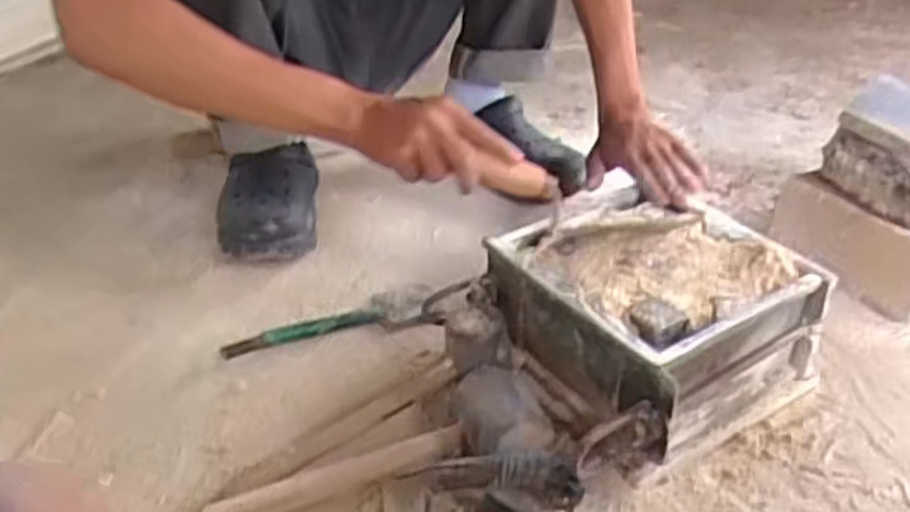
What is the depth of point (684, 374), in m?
0.807
